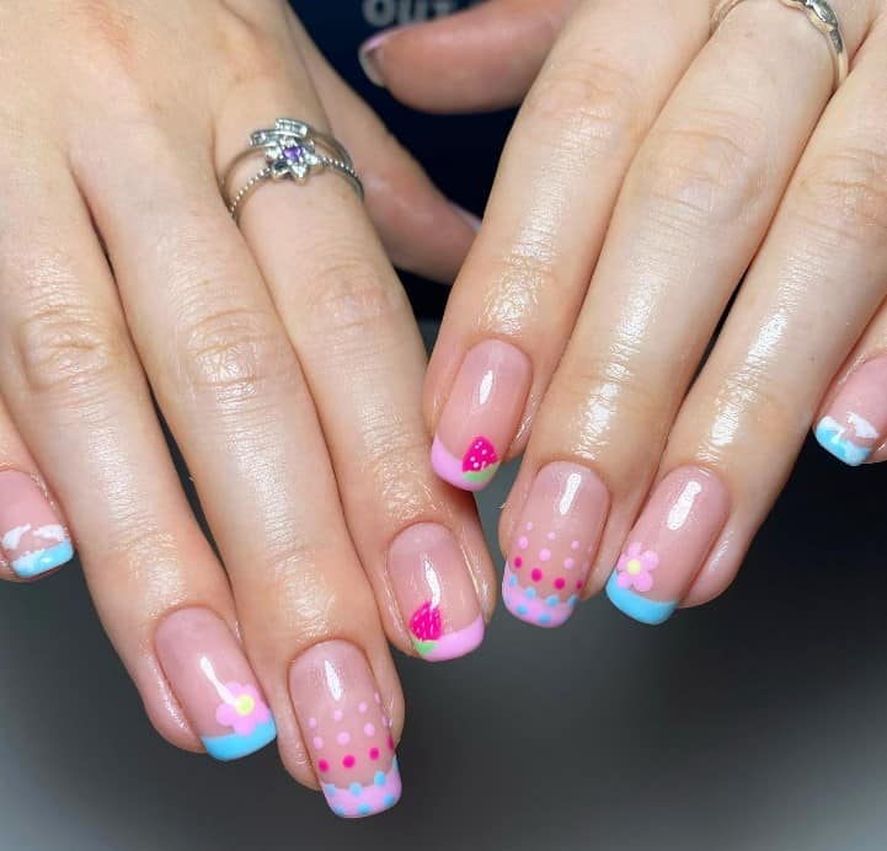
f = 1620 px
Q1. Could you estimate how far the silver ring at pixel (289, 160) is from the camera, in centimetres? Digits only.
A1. 20.5

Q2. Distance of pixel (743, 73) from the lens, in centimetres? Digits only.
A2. 18.8

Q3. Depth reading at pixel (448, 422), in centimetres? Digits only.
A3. 18.2

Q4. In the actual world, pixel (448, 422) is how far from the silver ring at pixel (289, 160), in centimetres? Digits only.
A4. 4.5

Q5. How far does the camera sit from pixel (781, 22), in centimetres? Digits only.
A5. 19.1

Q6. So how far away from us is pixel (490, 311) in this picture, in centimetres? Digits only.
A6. 18.4

